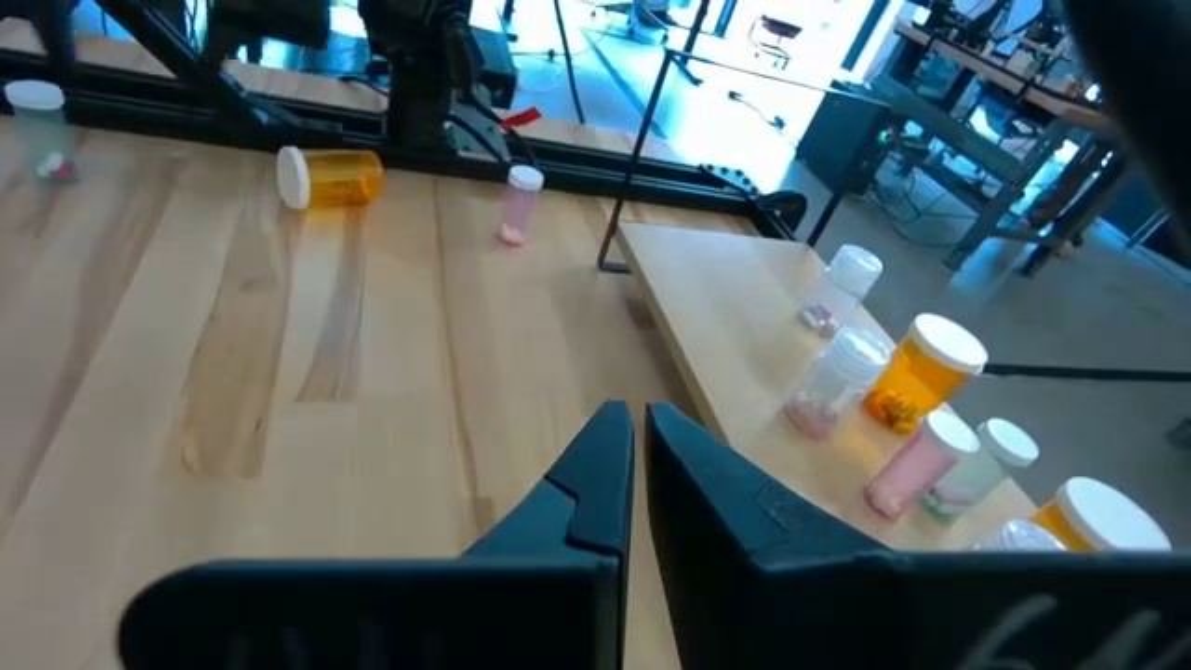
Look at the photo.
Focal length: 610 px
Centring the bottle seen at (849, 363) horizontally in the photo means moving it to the left.
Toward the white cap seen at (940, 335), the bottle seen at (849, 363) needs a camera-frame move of 6.0cm to the right, 1.6cm up and 1.3cm forward.
